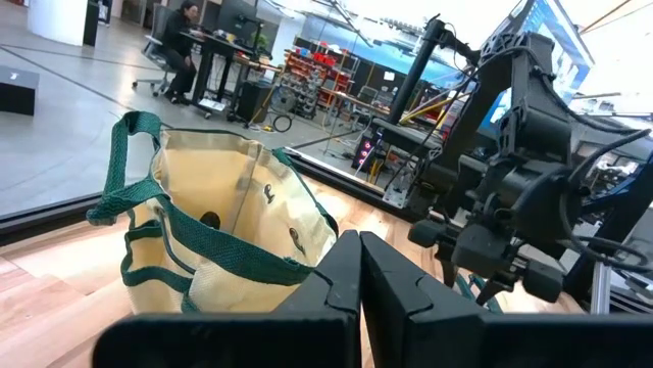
Query: How should I move, left or right, to get my gripper in line with the gardening bag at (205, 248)?
Result: left
Query: In the tool frame, what's the up-or-down component of the offset to the gardening bag from the tool axis in centimetres?
Result: 3.3 down
Query: What's the camera depth reading for the gardening bag in centimetres?
Result: 17.2
